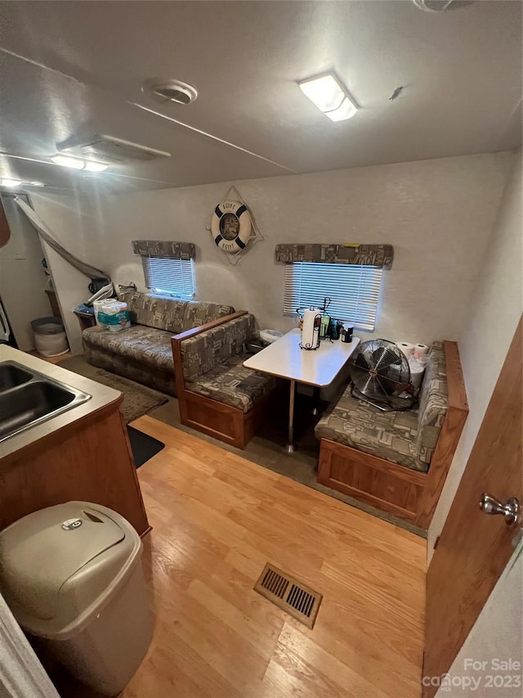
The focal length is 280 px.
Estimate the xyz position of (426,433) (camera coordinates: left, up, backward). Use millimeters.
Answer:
(-901, -461, -1525)

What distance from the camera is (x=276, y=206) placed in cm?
260

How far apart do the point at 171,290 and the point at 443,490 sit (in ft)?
11.4

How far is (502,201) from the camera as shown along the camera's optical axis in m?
1.76

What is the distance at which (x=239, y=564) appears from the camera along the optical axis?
1.50 m

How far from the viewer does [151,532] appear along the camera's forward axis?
168 centimetres

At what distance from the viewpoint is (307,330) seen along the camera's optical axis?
2174mm

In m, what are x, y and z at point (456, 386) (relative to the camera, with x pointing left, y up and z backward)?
(-1.08, -0.21, -1.54)

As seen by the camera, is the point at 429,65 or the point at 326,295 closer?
the point at 429,65

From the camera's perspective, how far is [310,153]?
1828mm

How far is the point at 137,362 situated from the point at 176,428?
105 cm

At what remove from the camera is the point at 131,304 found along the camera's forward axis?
12.6 feet

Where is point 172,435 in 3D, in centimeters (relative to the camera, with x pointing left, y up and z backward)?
(78, -76, -244)

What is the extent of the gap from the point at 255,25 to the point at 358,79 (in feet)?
1.47

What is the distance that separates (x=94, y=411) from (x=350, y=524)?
1.59 m

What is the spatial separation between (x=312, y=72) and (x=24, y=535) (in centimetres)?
180

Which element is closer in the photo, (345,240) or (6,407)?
(6,407)

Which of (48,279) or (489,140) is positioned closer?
(489,140)

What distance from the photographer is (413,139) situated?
156 centimetres

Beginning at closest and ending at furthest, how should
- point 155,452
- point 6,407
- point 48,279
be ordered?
point 6,407 < point 155,452 < point 48,279

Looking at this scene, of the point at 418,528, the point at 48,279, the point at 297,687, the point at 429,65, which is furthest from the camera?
the point at 48,279

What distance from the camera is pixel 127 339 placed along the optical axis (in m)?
3.30

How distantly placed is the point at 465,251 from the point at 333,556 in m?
2.16
